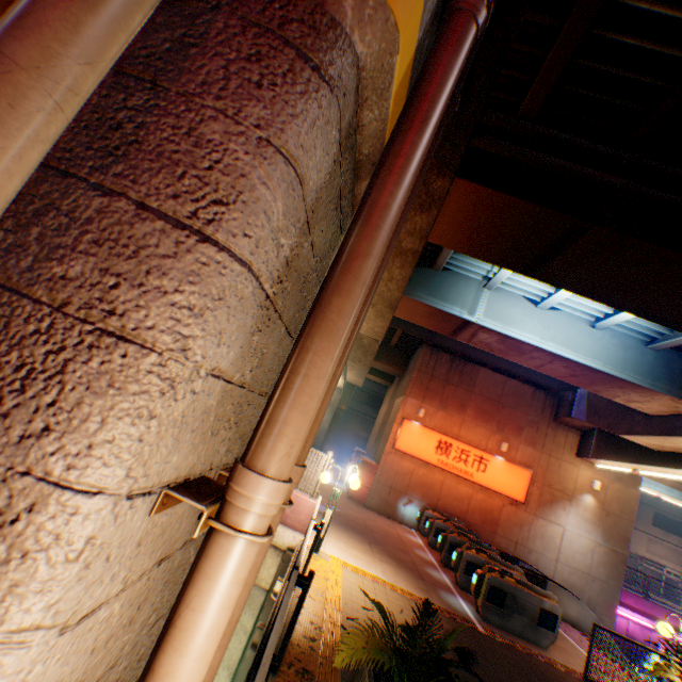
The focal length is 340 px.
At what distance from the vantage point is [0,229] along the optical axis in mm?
1014

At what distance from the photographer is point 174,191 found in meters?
1.07

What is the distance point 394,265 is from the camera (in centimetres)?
783

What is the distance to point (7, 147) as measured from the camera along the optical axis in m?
0.76

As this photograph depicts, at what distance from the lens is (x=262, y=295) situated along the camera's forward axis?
4.54 feet

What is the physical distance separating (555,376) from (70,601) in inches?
563

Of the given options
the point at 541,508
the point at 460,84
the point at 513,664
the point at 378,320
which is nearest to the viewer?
the point at 460,84

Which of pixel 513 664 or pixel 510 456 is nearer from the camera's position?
pixel 513 664

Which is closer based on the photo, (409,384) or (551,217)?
(551,217)

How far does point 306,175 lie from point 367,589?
884 centimetres

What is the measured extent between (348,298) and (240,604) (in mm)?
1556

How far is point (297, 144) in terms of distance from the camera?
1.25m

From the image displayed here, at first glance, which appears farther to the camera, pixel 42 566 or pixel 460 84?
pixel 460 84

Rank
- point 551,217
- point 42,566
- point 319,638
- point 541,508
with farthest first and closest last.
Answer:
1. point 541,508
2. point 551,217
3. point 319,638
4. point 42,566

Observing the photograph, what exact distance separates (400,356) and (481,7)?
67.7 ft

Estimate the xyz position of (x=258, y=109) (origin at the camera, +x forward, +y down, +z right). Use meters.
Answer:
(1.17, -0.80, -0.28)

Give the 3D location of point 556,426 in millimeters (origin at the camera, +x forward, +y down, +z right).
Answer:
(17484, 4398, 11064)

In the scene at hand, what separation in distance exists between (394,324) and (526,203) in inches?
522

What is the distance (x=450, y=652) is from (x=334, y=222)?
822 centimetres

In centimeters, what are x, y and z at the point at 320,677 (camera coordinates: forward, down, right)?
(443, 437, -27)

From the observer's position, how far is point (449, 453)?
17.0m

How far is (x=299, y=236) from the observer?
5.04 ft

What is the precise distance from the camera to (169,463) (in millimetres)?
1160
